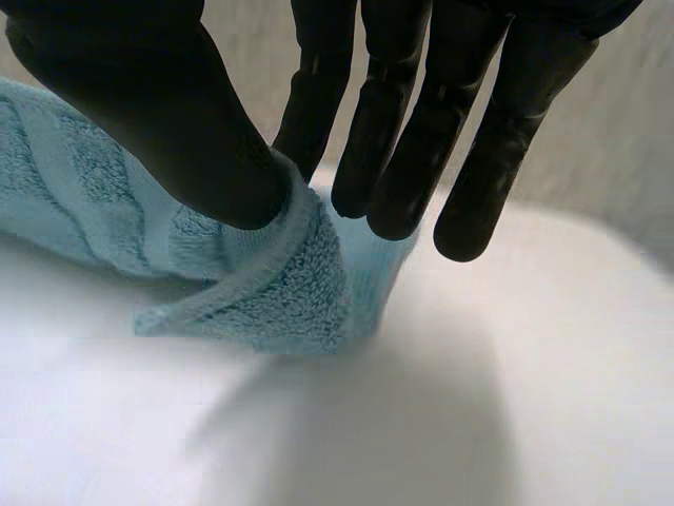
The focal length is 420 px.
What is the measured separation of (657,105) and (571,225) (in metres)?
0.187

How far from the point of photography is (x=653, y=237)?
1.870ft

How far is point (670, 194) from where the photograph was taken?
21.50 inches

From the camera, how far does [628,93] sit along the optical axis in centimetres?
51.4

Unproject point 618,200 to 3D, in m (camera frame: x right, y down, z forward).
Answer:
(0.390, -0.067, 0.562)

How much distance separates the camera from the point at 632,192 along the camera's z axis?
554mm

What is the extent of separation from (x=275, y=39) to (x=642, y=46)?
0.462 m

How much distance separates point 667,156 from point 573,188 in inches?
4.45

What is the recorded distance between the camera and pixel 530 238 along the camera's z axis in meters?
0.452

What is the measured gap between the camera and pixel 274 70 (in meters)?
0.590

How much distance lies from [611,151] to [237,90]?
52.4 cm

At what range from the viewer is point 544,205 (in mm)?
584

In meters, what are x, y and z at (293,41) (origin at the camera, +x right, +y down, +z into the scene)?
(-0.055, -0.287, 0.570)

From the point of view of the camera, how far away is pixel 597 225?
573mm

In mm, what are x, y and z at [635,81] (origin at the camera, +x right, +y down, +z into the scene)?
(374, -208, 508)

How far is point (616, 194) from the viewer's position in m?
0.559

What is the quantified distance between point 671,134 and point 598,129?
8.5 centimetres

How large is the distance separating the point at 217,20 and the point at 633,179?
0.609m
